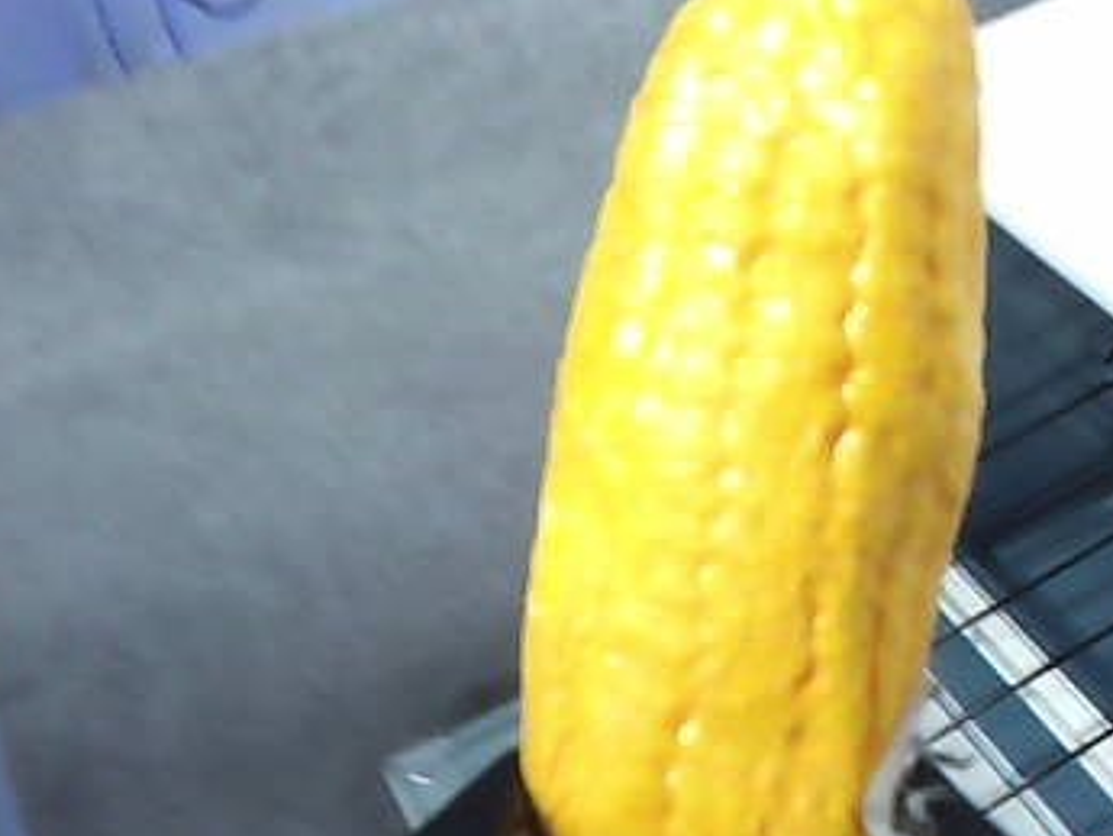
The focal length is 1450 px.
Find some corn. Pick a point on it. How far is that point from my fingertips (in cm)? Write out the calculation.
Where the fingertips would meet: at (711, 789), depth: about 13.4 cm
Corn: at (769, 376), depth: about 10.9 cm
Forward = object depth - fingertip depth = 10.9 - 13.4 = -2.5 cm
Right of the fingertips: about 0.4 cm
Down from the fingertips: about -3.6 cm
Total distance = sqrt(forward^2 + right^2 + down^2) = sqrt((-2.5)^2 + 0.4^2 + (-3.6)^2) = 4.4 cm
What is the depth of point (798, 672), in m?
0.11
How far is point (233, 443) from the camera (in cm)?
54.1
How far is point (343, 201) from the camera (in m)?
0.63
